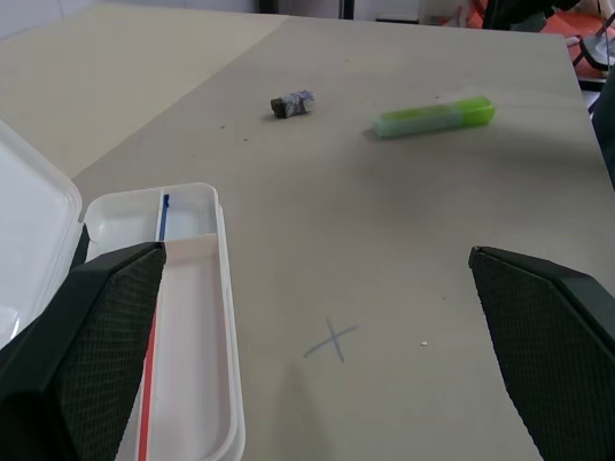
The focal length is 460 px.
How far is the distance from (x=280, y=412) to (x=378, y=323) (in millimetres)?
65

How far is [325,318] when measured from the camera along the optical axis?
0.223 m

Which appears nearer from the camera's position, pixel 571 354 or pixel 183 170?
pixel 571 354

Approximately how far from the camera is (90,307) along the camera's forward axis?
65 millimetres

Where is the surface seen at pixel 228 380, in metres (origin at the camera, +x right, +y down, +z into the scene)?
(-0.031, 0.059, 0.176)

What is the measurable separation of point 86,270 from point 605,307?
84mm

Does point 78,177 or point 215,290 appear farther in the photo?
point 78,177

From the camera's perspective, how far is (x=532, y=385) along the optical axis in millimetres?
79

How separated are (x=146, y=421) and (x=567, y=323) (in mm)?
162

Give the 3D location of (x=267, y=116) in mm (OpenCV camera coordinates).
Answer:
(-37, -105, 416)

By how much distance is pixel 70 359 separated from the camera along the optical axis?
0.059 metres

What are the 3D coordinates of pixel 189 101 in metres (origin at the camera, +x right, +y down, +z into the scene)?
(-0.118, -0.129, 0.447)

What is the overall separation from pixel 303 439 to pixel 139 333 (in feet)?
0.377

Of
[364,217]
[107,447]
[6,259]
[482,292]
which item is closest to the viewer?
[107,447]

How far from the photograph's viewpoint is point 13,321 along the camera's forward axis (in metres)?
0.190

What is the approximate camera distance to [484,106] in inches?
15.93

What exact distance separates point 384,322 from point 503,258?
0.134m

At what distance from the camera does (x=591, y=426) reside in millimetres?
66

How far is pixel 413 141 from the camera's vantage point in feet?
1.226

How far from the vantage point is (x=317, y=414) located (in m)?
0.183

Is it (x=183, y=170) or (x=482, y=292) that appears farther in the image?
(x=183, y=170)

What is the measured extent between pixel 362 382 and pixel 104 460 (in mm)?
141

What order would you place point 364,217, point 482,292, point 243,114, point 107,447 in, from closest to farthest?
point 107,447, point 482,292, point 364,217, point 243,114
